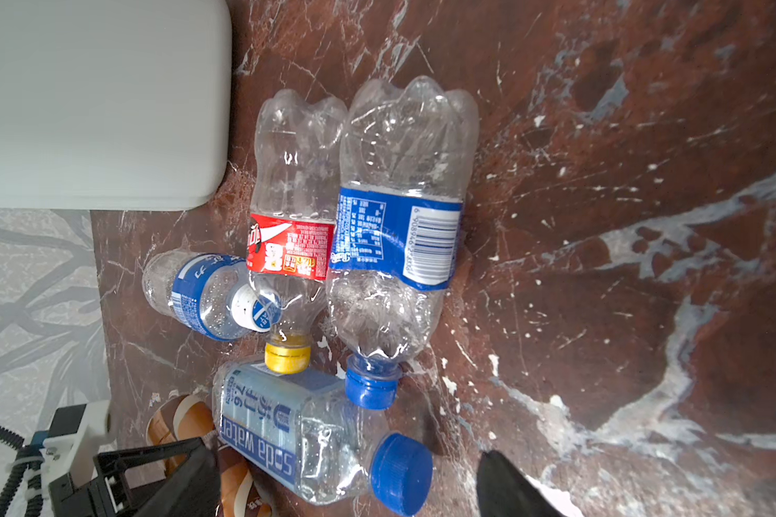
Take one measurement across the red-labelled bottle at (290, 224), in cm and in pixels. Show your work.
True size: about 15.5 cm
Edge pixels: (275, 371), (303, 99)
Apparent size = sqrt((303 - 275)^2 + (371 - 99)^2) = 273 px
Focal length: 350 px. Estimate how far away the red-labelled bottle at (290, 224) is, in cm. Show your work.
Distance from the camera = focal length * true size / apparent size = 350 * 15.5 / 273 = 19.9 cm
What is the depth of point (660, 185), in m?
0.133
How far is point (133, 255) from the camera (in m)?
0.539
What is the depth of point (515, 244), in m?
0.169
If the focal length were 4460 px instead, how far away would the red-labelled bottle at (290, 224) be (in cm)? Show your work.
Distance from the camera = focal length * true size / apparent size = 4460 * 15.5 / 273 = 253.2 cm
